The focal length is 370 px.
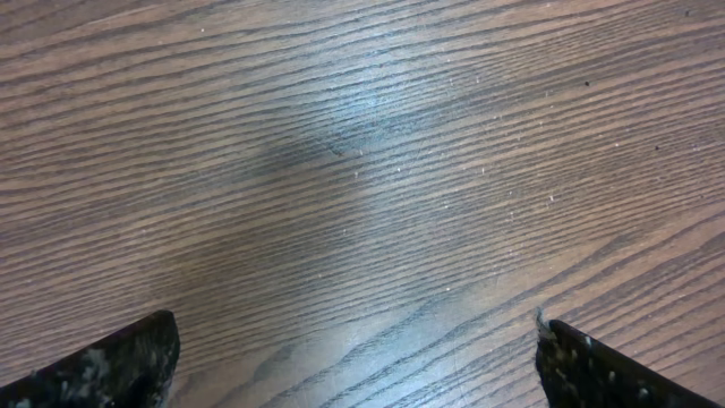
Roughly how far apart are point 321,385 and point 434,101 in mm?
150

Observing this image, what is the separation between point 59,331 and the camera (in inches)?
6.66

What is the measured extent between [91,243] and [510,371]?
8.44 inches

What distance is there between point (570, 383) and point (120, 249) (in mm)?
181

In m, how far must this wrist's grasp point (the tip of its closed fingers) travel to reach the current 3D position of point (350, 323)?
0.090

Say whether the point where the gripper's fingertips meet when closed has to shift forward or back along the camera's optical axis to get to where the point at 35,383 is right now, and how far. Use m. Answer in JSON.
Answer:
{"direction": "back", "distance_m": 0.037}

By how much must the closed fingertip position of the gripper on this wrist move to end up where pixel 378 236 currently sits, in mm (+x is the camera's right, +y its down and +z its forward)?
(8, -18, 83)

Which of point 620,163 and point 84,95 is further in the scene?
point 620,163

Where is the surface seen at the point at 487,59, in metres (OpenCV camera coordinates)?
(0.059, -0.068, 0.173)

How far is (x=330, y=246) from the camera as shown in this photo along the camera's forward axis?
176mm

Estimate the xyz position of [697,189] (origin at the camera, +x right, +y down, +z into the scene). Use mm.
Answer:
(174, -8, 190)

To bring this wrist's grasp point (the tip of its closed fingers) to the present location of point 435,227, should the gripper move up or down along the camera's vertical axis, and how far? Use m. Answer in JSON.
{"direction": "up", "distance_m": 0.023}

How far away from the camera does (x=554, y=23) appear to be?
0.174 metres

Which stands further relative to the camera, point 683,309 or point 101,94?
point 683,309

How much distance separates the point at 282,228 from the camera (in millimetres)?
173

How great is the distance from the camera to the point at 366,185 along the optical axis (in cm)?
17.5

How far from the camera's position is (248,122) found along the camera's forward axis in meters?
0.167

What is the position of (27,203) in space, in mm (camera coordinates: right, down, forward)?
(-149, -1, 162)

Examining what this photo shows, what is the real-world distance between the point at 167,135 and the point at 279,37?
66mm

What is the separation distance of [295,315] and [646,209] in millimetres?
187

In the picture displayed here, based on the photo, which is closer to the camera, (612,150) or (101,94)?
(101,94)

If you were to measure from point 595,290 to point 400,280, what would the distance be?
4.10 inches

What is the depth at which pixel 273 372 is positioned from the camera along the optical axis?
0.181m

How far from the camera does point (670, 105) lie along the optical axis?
0.184 meters

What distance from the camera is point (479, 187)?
18.0cm
